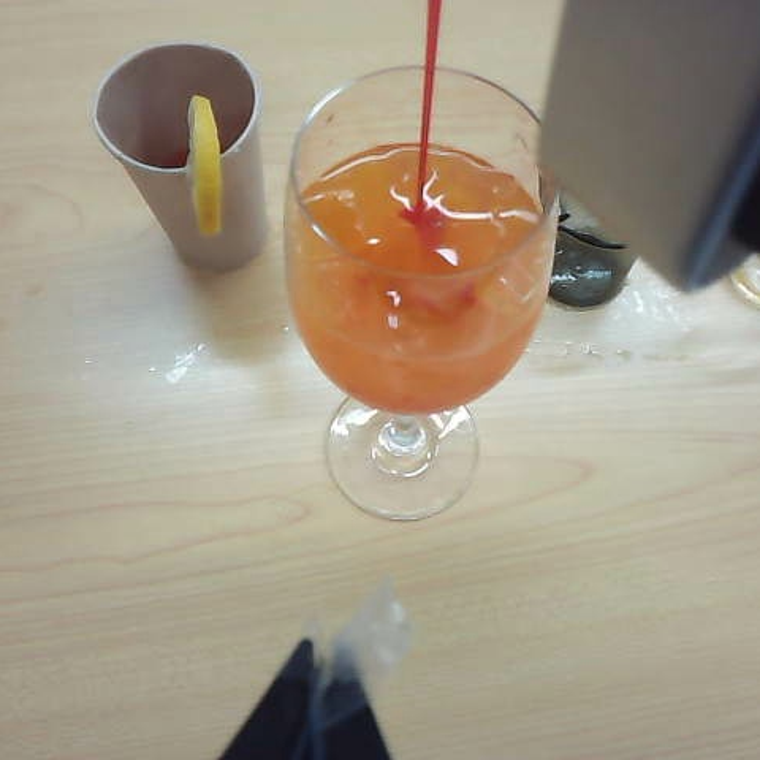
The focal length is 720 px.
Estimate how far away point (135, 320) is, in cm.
37.6
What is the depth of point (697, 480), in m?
0.345
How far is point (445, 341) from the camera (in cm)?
18.1
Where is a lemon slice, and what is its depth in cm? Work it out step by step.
Pixel: (206, 157)
Opposite edges: (204, 97), (204, 233)
Span in the image = 233 − 97 = 136 px
Real span ≈ 5.2 cm
Depth = focal length × real span / span in the image = 720 × 5.2 / 136 = 27.5 cm
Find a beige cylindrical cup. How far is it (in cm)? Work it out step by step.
Pixel: (143, 98)
Opposite edges: (173, 43), (184, 259)
Span in the image = √((184 − 173)² + (259 − 43)²) = 216 px
Real span ≈ 10.3 cm
Depth = focal length × real span / span in the image = 720 × 10.3 / 216 = 34.3 cm
